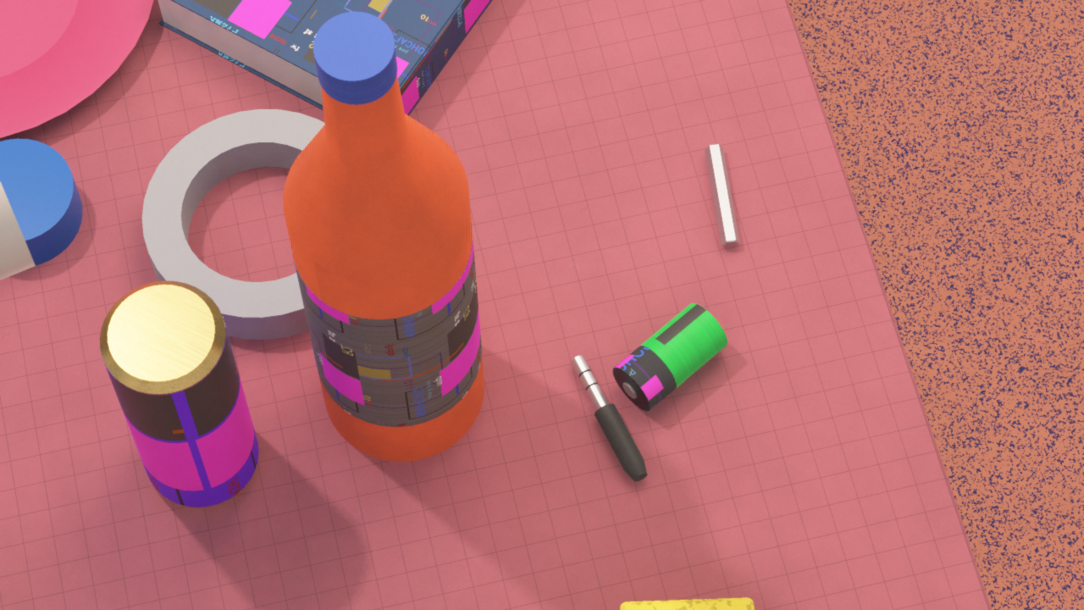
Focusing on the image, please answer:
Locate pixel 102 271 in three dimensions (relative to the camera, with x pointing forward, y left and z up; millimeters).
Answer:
(1259, 212, 16)

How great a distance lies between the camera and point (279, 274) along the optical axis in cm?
125.7

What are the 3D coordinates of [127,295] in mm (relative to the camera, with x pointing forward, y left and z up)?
(1105, 175, 4)

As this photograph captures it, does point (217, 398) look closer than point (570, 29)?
Yes

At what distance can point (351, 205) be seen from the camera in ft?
3.356

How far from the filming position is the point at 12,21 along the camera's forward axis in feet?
4.327

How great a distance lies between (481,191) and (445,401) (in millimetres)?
146

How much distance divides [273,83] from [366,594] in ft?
0.903

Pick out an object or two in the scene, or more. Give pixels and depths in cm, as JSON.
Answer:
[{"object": "bottle", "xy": [384, 256], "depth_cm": 103.9}, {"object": "can", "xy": [180, 392], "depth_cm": 108.9}]

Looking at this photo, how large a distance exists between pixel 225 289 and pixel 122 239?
7.2cm

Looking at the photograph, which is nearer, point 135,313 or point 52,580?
point 135,313

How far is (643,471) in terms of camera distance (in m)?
1.200

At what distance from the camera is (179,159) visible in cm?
125.9

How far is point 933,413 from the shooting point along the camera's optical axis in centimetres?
224.8

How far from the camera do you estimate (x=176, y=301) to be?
43.37 inches

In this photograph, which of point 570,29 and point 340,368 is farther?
point 570,29

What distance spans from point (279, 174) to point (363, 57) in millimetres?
331

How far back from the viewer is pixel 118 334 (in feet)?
3.593
